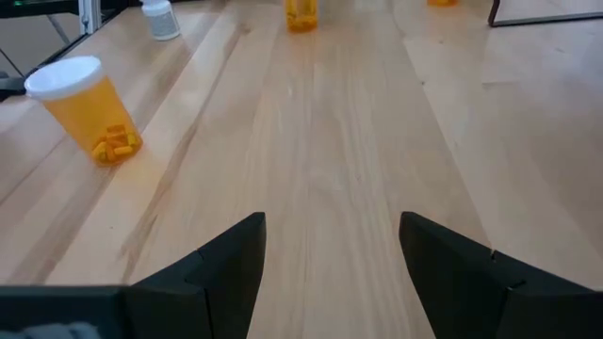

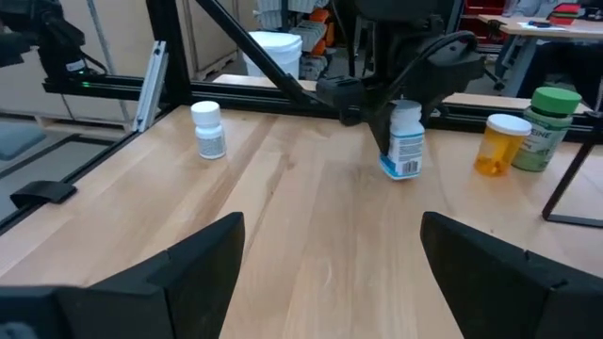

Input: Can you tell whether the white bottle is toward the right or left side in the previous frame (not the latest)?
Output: left
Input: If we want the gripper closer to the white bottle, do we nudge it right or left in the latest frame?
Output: left
